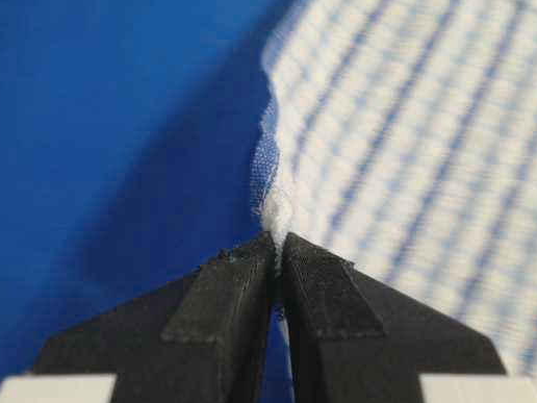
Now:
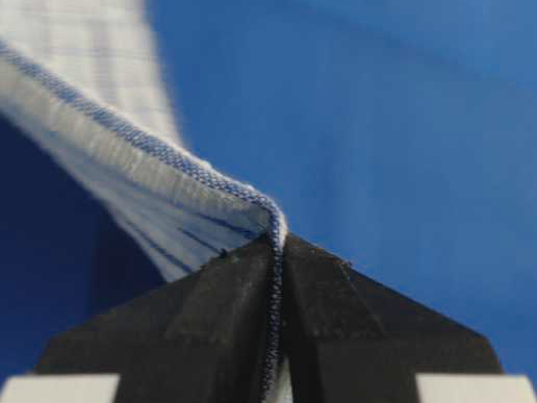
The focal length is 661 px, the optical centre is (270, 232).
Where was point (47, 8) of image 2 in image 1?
out of view
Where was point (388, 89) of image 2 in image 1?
out of view
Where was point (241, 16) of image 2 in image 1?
out of view
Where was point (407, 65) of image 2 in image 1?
out of view
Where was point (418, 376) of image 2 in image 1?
on the gripper
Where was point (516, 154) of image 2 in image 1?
out of view
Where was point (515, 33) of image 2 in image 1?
out of view
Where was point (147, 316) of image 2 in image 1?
on the gripper
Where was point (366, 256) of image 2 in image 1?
out of view
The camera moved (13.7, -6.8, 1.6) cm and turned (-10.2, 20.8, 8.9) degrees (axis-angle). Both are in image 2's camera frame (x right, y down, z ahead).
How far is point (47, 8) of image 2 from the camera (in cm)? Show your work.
In image 1: out of view, so can't triangulate
Estimated depth ≈ 27.8 cm
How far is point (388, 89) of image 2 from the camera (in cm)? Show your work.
In image 1: out of view, so can't triangulate
Estimated depth ≈ 35.0 cm
